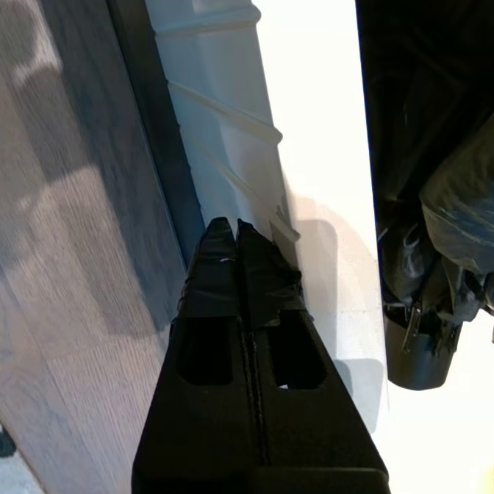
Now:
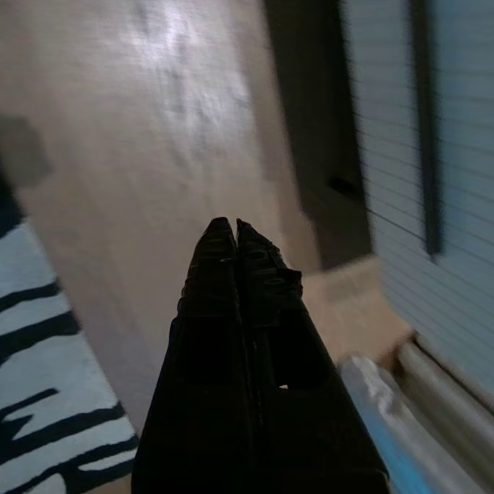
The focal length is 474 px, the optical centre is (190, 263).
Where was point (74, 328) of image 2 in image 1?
[9, 450]
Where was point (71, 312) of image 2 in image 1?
[4, 433]
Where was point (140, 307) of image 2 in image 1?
[88, 425]
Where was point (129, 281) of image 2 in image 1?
[73, 399]
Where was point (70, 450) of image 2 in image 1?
out of view
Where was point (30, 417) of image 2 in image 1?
out of view
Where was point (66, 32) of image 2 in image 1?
out of view
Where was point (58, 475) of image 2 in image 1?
out of view
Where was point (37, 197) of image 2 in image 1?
out of view
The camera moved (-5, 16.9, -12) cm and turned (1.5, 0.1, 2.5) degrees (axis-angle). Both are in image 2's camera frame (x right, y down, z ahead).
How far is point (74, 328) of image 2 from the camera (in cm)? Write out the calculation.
In image 1: (9, 450)
Lens distortion: small
Without the rotation = (9, 450) rotated by (-1.5, -0.1, -2.5) degrees = (15, 472)
Shift in y = 472 - 328 = 144 px
Pixels from centre = 472 - 263 = 209 px
Depth = (focal length * move down - pixels from centre * move ahead) / shift = (474 * 16.9 - 209 * (-12)) / 144 = (8010.6 - (-2508)) / 144 = 10518.6 / 144 = 73.0 cm
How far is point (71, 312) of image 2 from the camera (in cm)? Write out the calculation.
In image 1: (4, 433)
Lens distortion: small
Without the rotation = (4, 433) rotated by (-1.5, -0.1, -2.5) degrees = (9, 455)
Shift in y = 455 - 312 = 143 px
Pixels from centre = 455 - 263 = 192 px
Depth = (focal length * move down - pixels from centre * move ahead) / shift = (474 * 16.9 - 192 * (-12)) / 143 = (8010.6 - (-2304)) / 143 = 10314.6 / 143 = 72.1 cm
